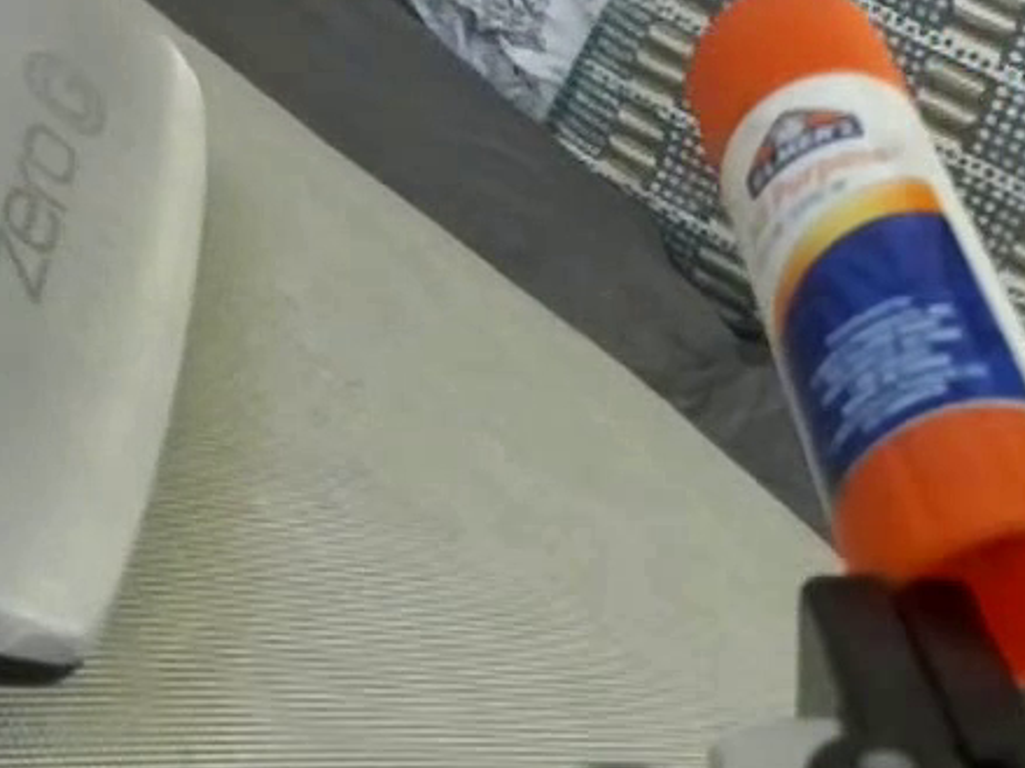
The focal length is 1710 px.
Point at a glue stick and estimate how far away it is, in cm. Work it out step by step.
Position in the image: (883, 292)
Edge pixels: (787, 393), (1002, 287)
Span in pixels = √((1002 − 787)² + (393 − 287)²) = 240 px
Real span ≈ 2.6 cm
Depth = focal length × real span ÷ span in pixels = 1710 × 2.6 ÷ 240 = 18.5 cm
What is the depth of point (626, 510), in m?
0.373
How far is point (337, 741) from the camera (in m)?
0.283
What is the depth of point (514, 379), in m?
0.377
